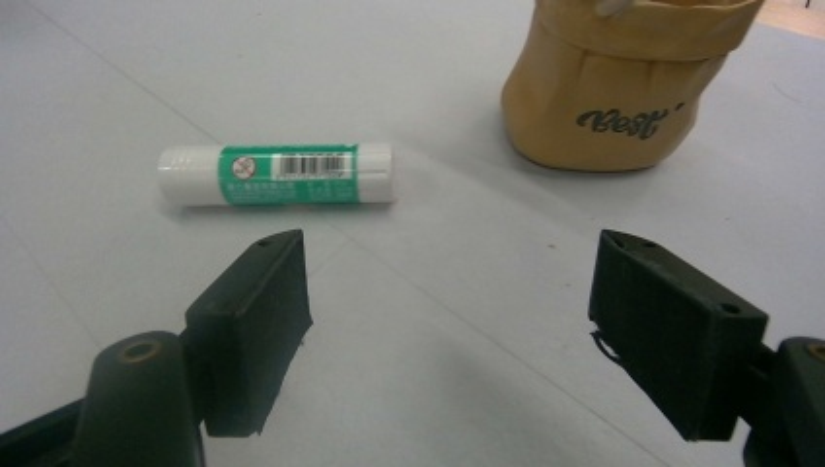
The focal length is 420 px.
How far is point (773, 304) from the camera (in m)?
0.159
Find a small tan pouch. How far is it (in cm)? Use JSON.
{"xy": [619, 63], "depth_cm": 15.3}
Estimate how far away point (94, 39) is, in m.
0.285
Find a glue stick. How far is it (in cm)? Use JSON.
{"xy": [213, 176], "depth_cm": 17.2}
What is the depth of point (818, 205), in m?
0.187
